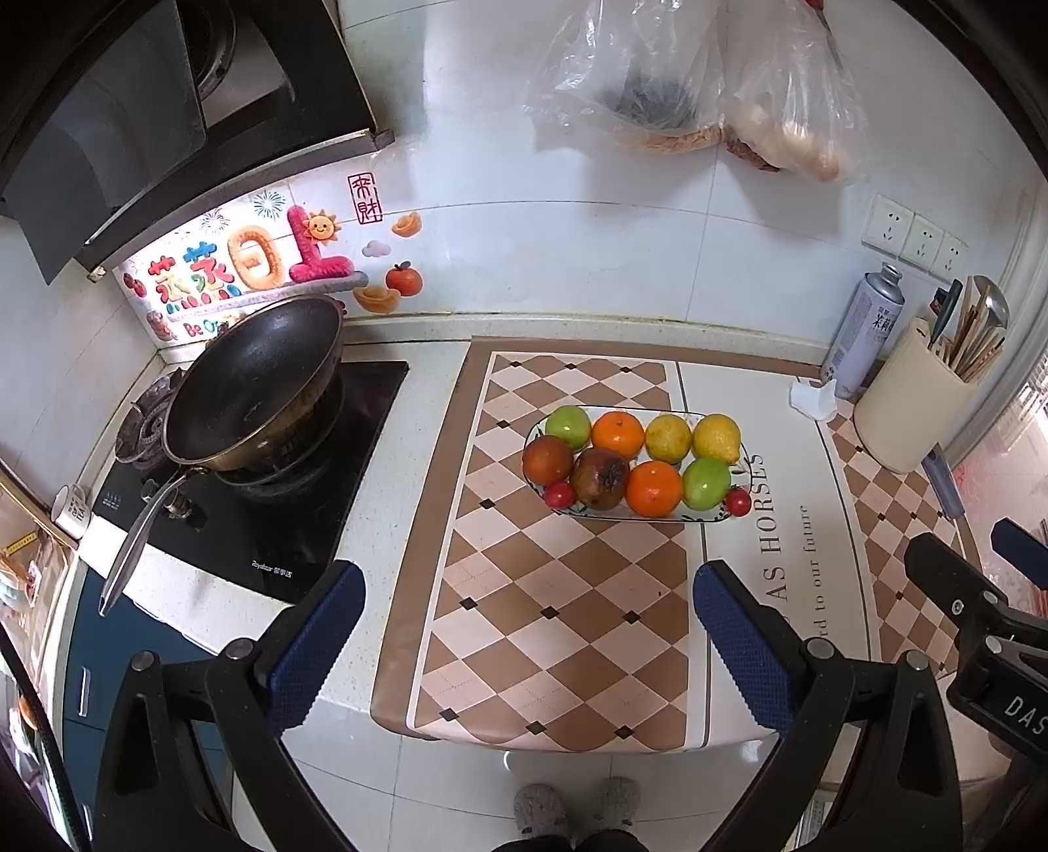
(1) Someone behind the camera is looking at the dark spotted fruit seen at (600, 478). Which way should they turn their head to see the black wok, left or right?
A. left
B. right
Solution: A. left
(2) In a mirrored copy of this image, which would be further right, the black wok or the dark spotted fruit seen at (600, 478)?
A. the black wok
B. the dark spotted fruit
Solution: A. the black wok
